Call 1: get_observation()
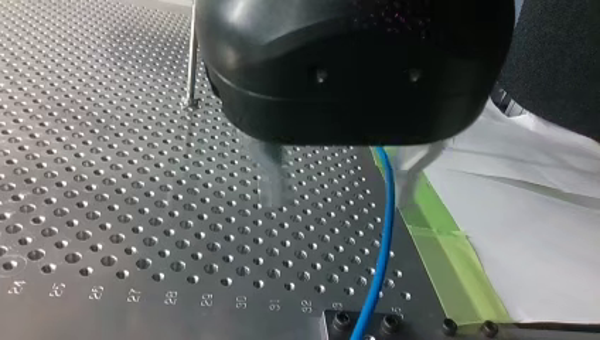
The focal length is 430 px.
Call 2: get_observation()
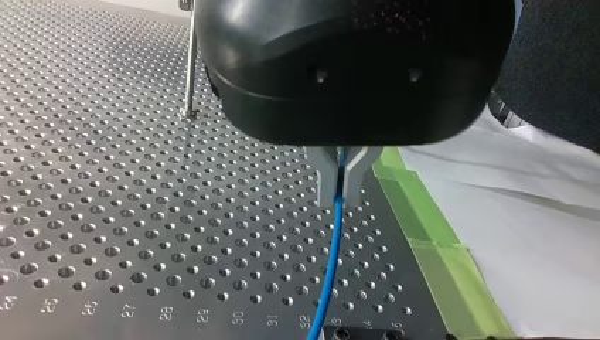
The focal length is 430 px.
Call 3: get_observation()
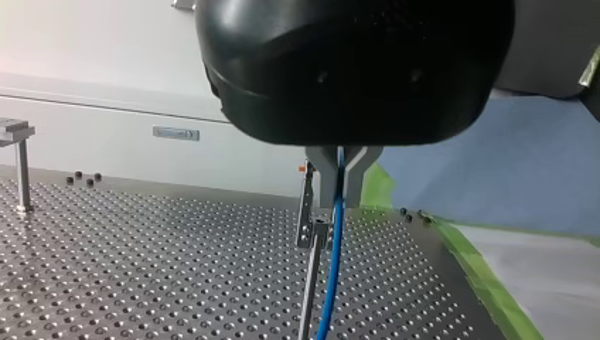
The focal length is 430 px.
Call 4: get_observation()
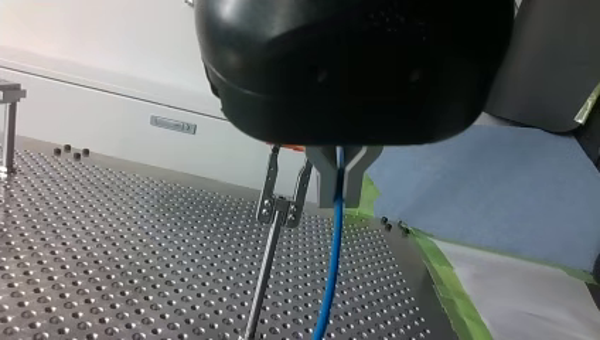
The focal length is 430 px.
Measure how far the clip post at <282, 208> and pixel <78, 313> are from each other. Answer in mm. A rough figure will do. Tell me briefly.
Estimated: 176 millimeters.
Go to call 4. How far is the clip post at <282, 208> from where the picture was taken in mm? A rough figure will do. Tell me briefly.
Its depth is about 310 millimeters.
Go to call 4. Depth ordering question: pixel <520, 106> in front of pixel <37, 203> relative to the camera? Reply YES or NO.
NO
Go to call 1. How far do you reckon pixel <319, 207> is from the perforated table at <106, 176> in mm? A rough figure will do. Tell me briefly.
Roughly 166 millimeters in a straight line.
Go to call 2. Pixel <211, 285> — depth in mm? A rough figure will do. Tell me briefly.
It's 266 millimeters away.
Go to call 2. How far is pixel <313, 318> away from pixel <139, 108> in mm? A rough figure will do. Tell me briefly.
The distance is about 296 millimeters.
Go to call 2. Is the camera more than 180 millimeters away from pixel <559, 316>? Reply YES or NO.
YES
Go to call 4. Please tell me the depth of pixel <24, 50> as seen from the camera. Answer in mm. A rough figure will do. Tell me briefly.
1311 millimeters or so.
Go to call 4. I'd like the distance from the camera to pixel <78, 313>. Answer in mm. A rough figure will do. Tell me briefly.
Somewhere near 327 millimeters.
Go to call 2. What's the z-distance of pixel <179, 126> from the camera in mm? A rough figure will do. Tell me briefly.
428 millimeters.
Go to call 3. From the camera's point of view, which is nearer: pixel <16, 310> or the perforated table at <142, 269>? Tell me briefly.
Pixel <16, 310> is closer.
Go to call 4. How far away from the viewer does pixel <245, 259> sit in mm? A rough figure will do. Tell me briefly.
I'd say 474 millimeters.
